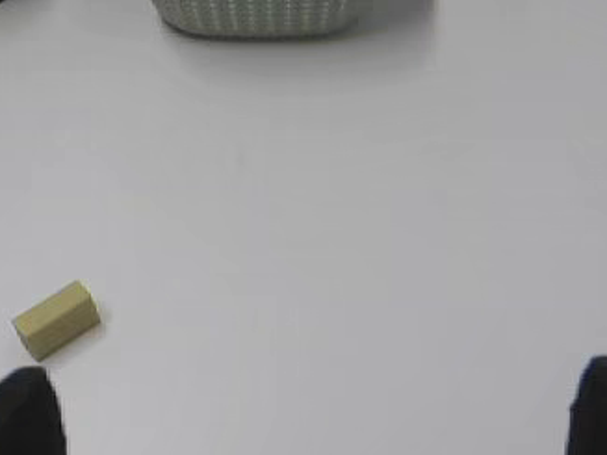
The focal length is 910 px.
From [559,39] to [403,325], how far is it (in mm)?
214

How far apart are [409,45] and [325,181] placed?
11.2 centimetres

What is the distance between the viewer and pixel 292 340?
0.384 meters

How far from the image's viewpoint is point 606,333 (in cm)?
38.6

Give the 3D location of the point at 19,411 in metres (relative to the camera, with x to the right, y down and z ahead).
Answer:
(-0.032, 0.021, 0.104)

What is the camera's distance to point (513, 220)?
425 millimetres

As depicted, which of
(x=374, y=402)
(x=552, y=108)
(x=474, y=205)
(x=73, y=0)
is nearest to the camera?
(x=374, y=402)

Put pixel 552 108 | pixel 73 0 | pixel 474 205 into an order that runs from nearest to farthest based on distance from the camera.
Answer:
pixel 474 205 < pixel 552 108 < pixel 73 0

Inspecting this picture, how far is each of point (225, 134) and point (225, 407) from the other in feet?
0.507

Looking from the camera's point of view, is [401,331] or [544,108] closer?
[401,331]

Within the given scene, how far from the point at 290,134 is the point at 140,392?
0.520 feet

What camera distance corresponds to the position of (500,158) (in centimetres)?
45.0

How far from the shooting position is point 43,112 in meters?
0.473

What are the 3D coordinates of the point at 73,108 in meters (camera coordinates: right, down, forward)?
(-0.118, -0.061, 0.474)

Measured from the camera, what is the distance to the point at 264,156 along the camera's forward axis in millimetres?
452

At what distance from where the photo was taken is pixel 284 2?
0.478m

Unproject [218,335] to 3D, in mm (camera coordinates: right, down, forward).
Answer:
(-36, 46, 386)

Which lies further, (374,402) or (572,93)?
(572,93)

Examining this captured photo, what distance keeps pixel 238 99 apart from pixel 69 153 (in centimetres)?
9.0

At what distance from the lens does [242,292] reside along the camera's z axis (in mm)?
400

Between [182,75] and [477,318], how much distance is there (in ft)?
0.688

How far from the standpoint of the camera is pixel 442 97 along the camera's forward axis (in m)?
0.478
